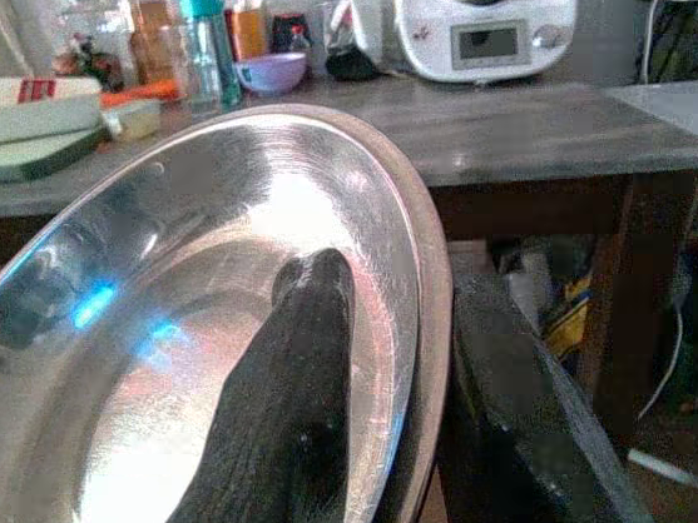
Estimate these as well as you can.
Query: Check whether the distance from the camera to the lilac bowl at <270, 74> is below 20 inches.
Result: no
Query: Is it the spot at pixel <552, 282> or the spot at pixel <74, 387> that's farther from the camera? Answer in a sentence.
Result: Depth comparison of the spot at pixel <552, 282> and the spot at pixel <74, 387>: the farther is the spot at pixel <552, 282>.
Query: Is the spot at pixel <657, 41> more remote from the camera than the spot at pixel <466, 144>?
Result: yes
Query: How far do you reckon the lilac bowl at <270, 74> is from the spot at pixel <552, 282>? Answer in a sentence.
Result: Measured in 3D, the distance from the lilac bowl at <270, 74> to the spot at pixel <552, 282> is 27.7 inches.
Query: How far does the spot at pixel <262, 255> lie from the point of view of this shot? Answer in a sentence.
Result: Along the camera's viewing axis, the spot at pixel <262, 255> is 6.5 inches out.
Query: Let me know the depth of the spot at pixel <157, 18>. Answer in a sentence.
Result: The distance from the camera to the spot at pixel <157, 18> is 38.6 inches.
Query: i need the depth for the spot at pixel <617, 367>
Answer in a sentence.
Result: The spot at pixel <617, 367> is at a depth of 24.6 inches.
